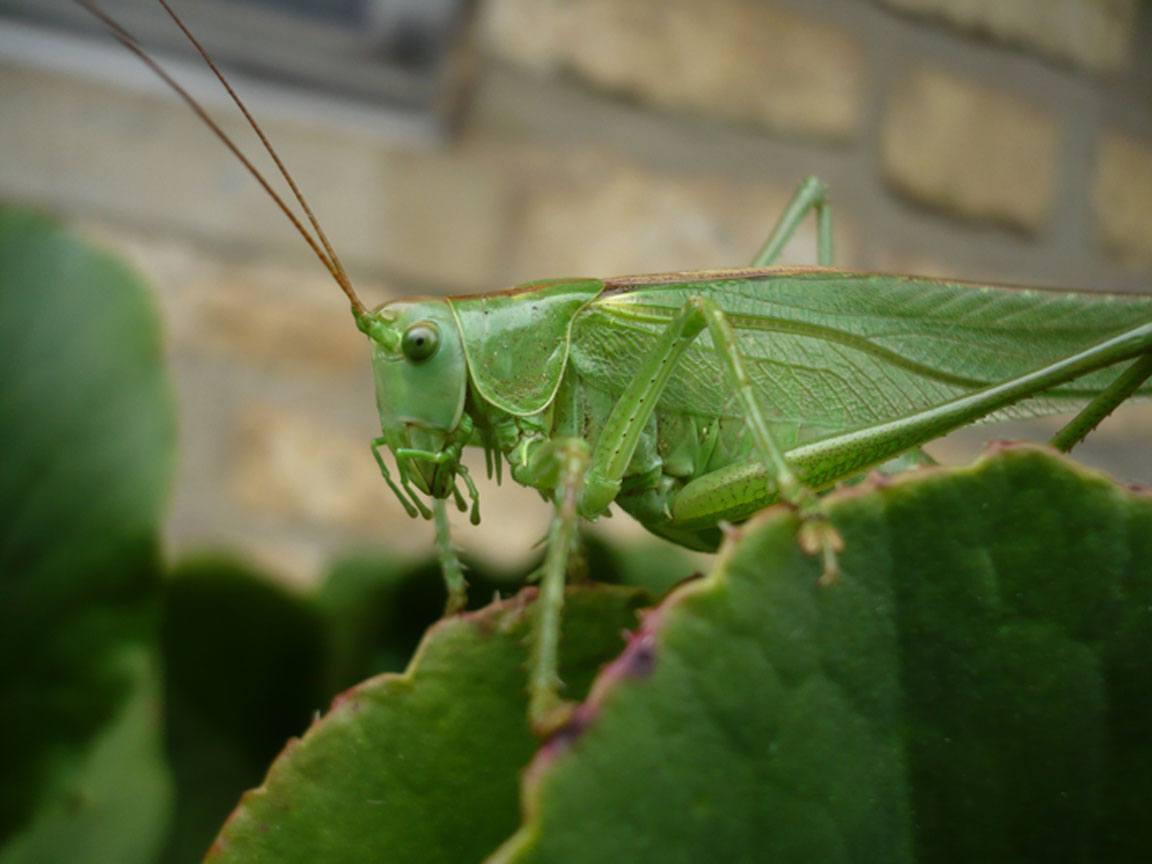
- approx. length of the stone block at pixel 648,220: 19.0cm
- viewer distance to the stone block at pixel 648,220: 78.4cm
